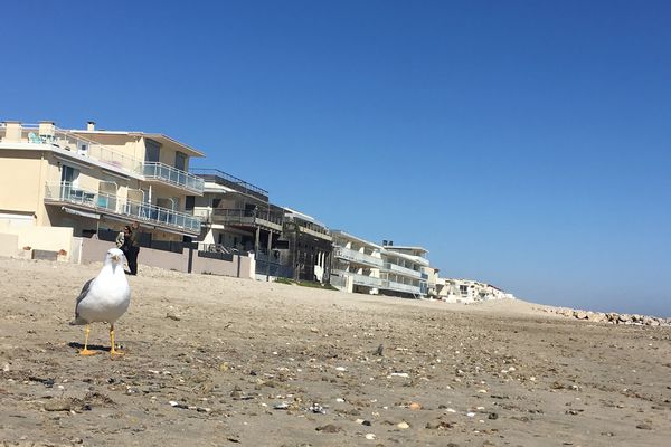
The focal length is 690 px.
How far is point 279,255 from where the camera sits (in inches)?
2958

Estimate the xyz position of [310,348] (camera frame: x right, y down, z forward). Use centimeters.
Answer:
(-43, 214, 1191)

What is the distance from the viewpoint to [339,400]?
723 centimetres

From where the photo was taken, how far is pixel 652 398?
377 inches

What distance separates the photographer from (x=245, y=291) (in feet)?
78.0

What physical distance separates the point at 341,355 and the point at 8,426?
22.3ft

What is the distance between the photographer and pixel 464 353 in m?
13.4

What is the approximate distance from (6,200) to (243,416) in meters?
41.0

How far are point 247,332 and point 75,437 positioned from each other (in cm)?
850

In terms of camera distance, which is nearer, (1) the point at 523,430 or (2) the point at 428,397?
(1) the point at 523,430

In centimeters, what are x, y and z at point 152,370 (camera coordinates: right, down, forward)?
(-208, 167, 789)

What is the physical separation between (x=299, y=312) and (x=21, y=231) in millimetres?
21791

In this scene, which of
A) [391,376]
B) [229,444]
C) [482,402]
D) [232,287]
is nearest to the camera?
[229,444]

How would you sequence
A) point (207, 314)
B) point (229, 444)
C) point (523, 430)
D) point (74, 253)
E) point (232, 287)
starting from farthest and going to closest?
point (74, 253)
point (232, 287)
point (207, 314)
point (523, 430)
point (229, 444)

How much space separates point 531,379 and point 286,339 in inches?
182

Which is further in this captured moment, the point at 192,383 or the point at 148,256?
the point at 148,256

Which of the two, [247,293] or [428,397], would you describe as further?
[247,293]

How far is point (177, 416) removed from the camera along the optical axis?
577 centimetres

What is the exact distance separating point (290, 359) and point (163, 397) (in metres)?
3.88

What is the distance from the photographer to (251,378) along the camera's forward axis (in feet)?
26.6

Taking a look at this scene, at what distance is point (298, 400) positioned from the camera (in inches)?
276

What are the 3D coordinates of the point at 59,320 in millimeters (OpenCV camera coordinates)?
(-4517, 1585, 11375)

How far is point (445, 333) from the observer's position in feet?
61.0
